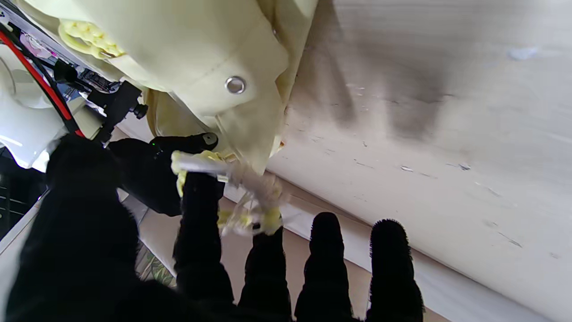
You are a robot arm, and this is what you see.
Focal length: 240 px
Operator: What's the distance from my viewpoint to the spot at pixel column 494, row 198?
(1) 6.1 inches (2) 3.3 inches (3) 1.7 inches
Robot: (1)
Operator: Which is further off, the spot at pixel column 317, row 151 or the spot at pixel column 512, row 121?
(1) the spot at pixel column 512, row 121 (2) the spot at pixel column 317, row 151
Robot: (2)
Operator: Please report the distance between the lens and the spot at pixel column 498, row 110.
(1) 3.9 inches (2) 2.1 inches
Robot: (1)
